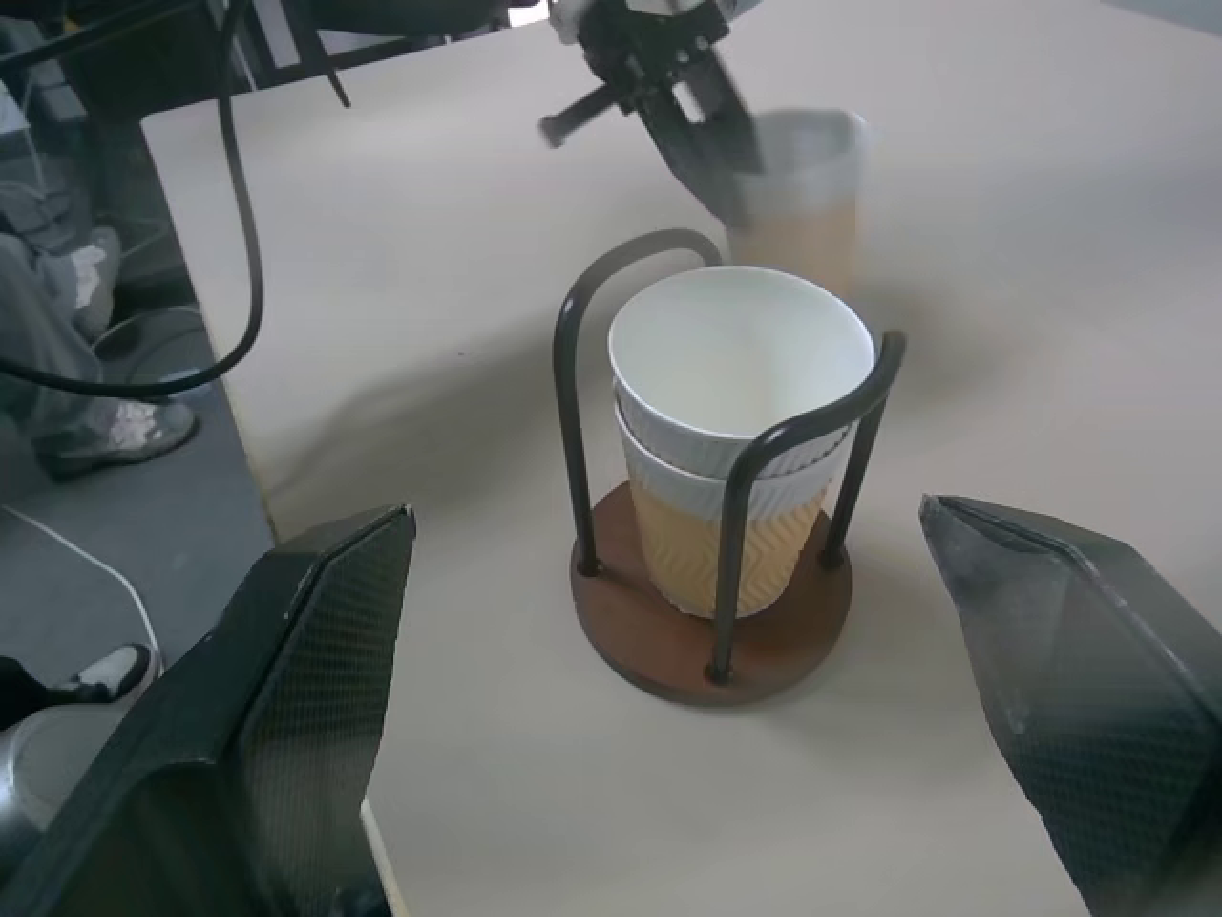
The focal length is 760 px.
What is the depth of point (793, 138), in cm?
34.6
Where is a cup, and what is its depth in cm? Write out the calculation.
Location: (799, 205)
Edge pixels: (739, 188), (856, 205)
Size in pixels = √((856 - 739)² + (205 - 188)²) = 118 px
True size ≈ 5.4 cm
Distance = focal length × true size / size in pixels = 760 × 5.4 / 118 = 34.8 cm
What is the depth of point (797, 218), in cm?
33.0
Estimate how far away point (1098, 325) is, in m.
0.370
